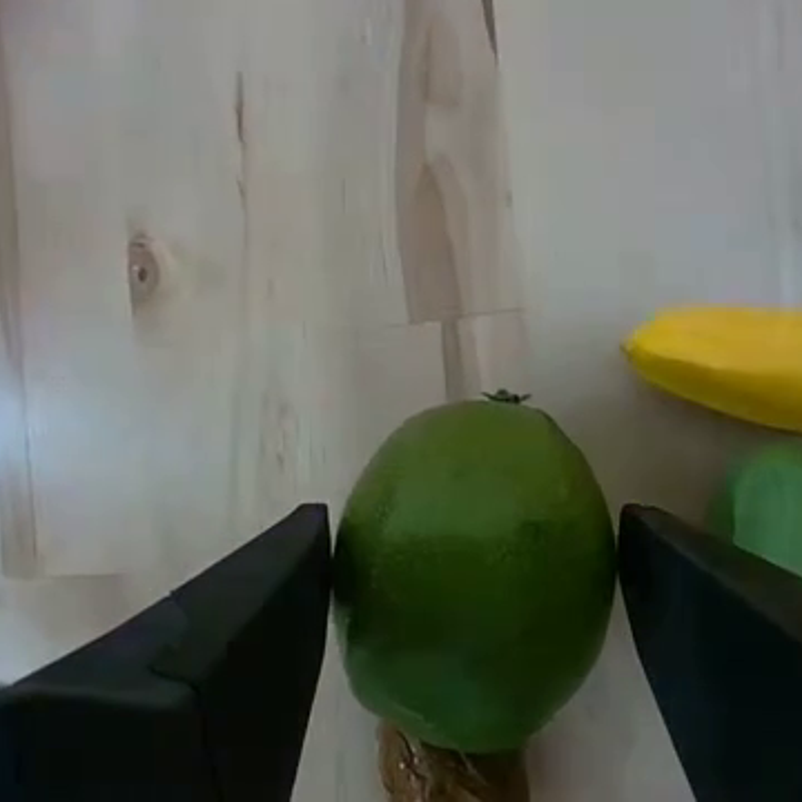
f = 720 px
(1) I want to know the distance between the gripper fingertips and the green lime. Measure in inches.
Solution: 0.6 inches
